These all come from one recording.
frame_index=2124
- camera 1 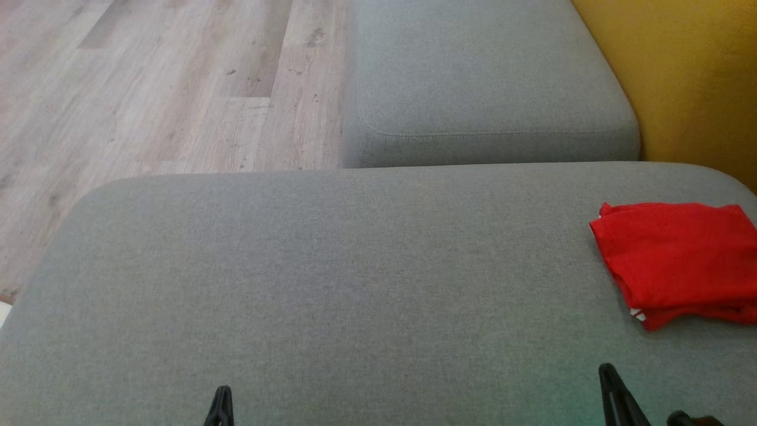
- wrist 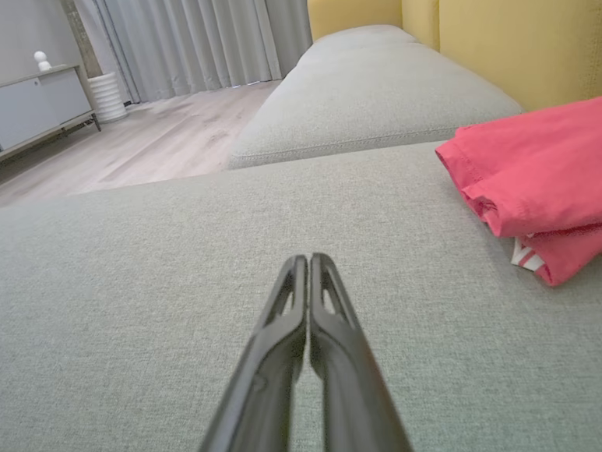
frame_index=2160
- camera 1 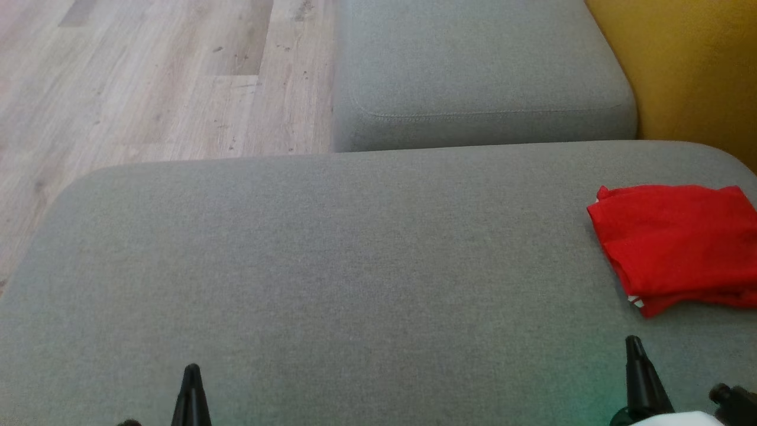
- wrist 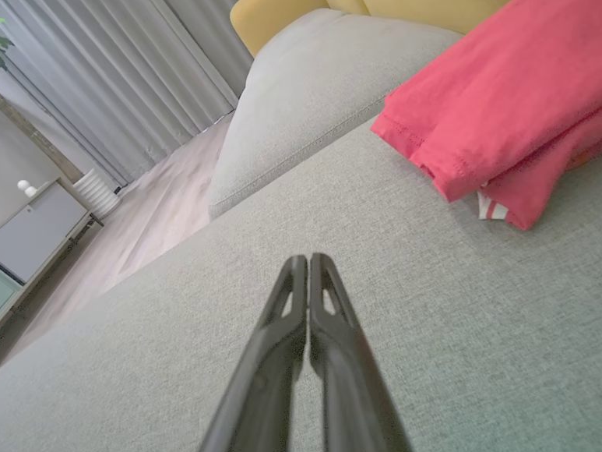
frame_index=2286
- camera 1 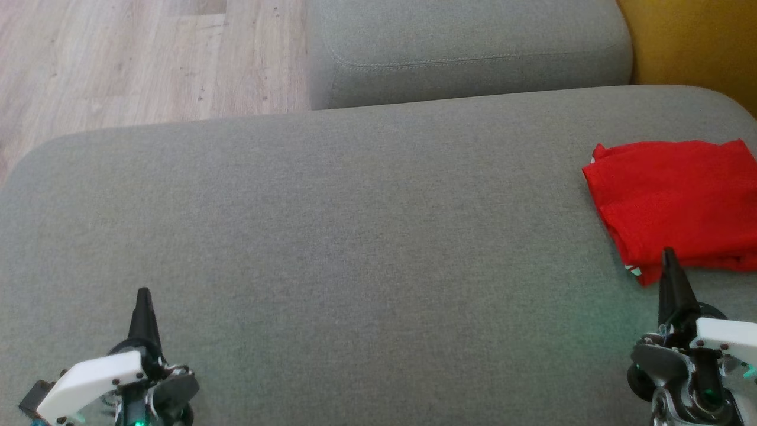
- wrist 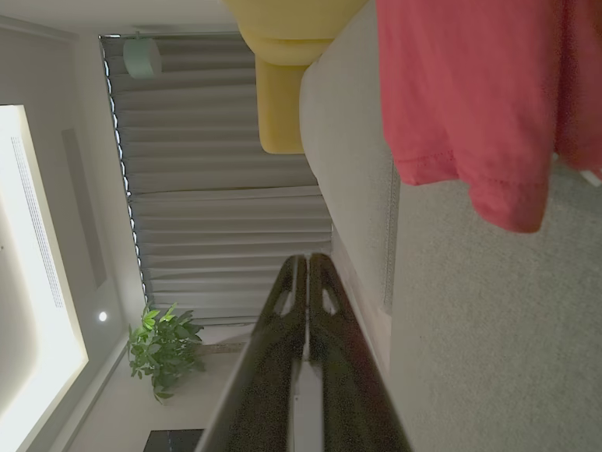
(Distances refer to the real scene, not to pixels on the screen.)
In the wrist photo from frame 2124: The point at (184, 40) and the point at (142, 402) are 393.9 cm apart.
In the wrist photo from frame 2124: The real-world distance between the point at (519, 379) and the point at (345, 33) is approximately 239.8 cm.
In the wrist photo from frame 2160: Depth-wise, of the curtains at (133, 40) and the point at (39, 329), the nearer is the point at (39, 329).
